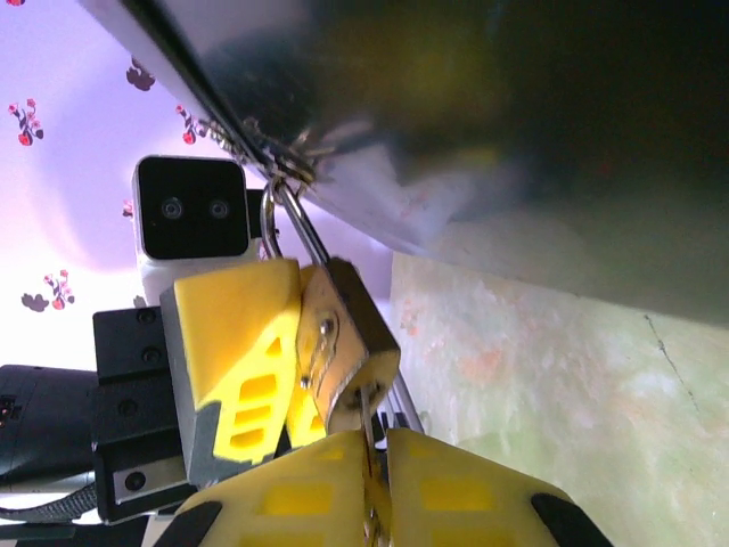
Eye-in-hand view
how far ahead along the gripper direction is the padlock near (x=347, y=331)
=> Approximately 0.6 cm.
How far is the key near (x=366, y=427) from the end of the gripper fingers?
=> About 0.8 cm from the key near (x=366, y=427).
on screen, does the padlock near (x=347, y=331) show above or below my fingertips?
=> The padlock near (x=347, y=331) appears above the fingertips in the camera image.
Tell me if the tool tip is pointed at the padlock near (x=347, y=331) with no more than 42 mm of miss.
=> yes
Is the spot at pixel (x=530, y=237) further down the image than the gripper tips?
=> No.
